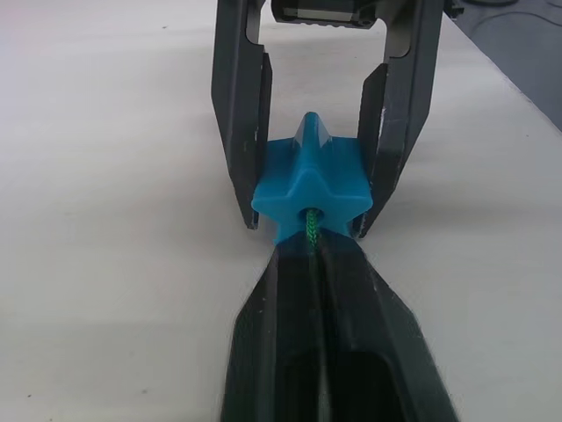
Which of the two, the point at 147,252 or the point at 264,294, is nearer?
the point at 264,294

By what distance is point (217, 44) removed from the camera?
9.1cm

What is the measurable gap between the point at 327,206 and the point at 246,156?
0.025 metres

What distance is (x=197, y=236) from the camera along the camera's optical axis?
113mm

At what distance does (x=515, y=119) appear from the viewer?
14.9 centimetres

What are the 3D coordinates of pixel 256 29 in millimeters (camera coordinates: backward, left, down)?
(-102, 7, -54)

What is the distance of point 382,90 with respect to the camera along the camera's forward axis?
0.297 ft

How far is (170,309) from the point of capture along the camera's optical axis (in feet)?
0.312

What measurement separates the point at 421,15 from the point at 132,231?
0.107 meters

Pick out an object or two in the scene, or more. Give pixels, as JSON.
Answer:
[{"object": "green lace", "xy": [312, 225]}]

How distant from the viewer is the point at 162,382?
0.082 m

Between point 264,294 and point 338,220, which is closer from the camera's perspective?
point 264,294

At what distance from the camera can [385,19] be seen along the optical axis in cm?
10.5

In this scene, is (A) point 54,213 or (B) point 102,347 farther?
(A) point 54,213

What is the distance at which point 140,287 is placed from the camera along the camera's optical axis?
3.96 inches

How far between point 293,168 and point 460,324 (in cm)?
6.0

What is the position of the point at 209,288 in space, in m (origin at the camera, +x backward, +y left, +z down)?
(-0.099, 0.020, 0.022)

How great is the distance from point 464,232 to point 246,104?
0.254 feet
